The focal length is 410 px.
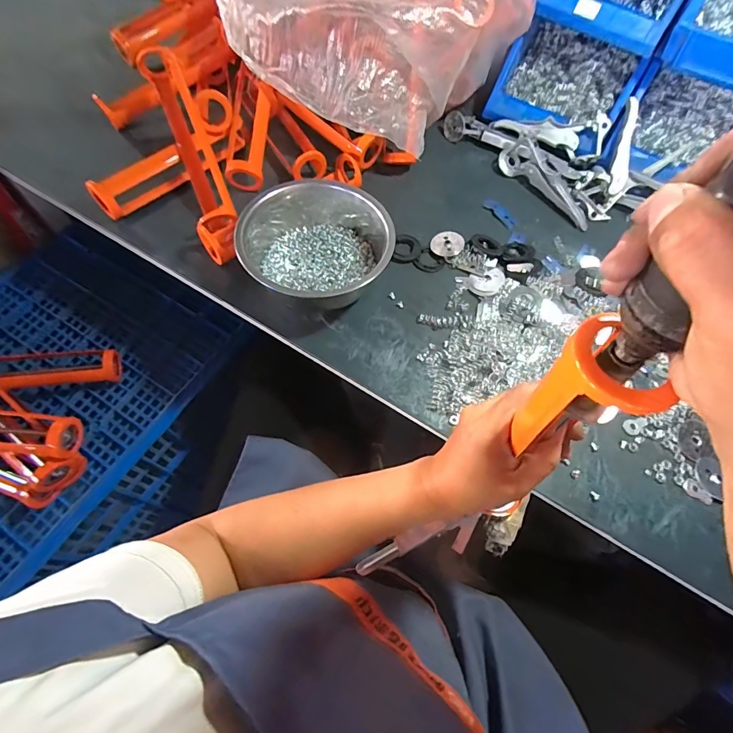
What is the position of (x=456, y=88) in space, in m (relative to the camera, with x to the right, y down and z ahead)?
(0.140, -0.434, 0.639)

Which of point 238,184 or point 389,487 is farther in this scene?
point 238,184

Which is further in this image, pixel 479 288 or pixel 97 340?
pixel 97 340

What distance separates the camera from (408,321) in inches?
20.75

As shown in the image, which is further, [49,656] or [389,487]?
[389,487]

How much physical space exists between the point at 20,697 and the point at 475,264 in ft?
1.876

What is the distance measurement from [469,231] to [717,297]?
52.4 centimetres

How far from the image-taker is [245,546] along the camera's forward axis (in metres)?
0.338

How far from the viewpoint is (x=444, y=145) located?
697 mm

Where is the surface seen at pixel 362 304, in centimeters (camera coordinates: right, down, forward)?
(-0.5, -8.1, 53.8)

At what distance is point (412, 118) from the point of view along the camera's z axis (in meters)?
0.602

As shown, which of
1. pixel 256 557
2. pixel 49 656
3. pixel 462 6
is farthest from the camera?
pixel 462 6

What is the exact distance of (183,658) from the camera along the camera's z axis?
8.20 inches

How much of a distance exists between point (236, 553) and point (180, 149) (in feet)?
1.815

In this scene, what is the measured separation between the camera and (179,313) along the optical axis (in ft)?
2.389

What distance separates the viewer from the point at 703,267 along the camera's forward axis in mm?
122

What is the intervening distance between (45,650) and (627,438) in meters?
0.519

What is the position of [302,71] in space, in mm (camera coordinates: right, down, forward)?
(-90, -416, 578)

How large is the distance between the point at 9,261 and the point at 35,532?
1.909 ft

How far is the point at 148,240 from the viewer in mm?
575

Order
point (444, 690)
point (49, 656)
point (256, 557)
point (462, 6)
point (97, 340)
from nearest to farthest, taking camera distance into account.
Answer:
point (49, 656), point (444, 690), point (256, 557), point (462, 6), point (97, 340)

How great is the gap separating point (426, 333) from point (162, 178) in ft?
1.461

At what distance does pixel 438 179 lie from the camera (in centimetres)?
66.7
